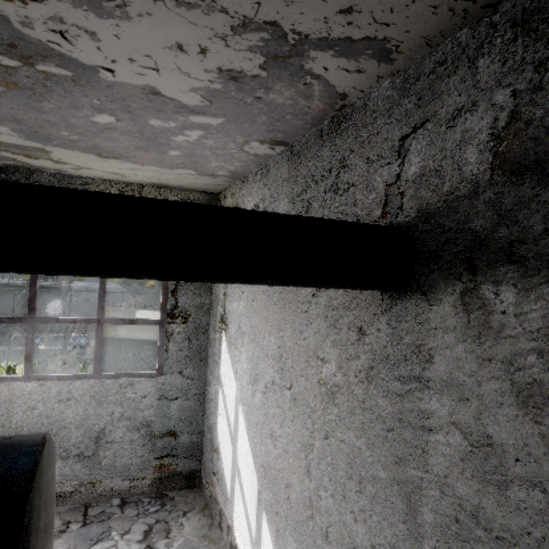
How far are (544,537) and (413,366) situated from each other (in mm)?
1371

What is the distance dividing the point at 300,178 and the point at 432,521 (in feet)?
13.7

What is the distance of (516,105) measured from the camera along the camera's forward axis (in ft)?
9.05

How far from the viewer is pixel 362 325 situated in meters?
4.24

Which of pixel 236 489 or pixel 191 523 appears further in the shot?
pixel 191 523

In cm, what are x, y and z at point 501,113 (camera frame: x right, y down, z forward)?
(154, -109, 286)

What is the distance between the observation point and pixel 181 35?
137 inches

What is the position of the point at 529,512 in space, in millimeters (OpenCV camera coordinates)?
(1519, 1414, 2550)

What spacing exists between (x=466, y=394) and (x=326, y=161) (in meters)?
3.13

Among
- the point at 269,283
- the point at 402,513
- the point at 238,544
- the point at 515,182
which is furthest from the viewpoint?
the point at 238,544

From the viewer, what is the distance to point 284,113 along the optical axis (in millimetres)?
5022

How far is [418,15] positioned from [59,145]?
5868mm

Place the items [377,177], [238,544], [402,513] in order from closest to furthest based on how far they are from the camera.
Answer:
[402,513] < [377,177] < [238,544]

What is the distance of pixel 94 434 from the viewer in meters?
9.08

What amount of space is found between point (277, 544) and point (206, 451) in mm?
4170

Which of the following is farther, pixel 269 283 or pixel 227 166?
pixel 227 166

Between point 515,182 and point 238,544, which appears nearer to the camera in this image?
point 515,182

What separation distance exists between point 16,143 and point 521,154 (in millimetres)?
7235

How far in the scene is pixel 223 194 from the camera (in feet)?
31.3

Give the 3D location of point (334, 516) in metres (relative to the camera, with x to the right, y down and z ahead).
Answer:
(0.64, 2.56, 4.53)

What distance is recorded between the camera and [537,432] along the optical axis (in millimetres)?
2528

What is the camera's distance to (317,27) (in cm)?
328

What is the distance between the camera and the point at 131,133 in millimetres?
6029
